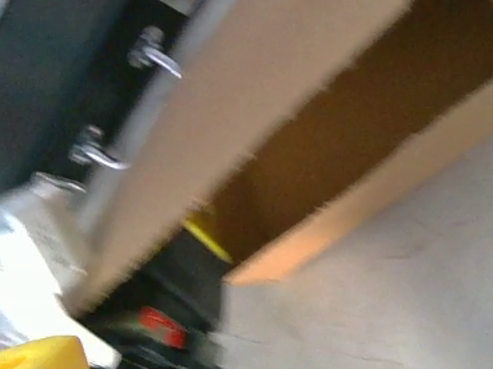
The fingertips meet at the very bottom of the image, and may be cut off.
fingertip approach distance the paper box seen at 402,166 = 14.0 cm.
the paper box seen at 402,166 lateral position vs fingertips = 4.9 cm to the right.
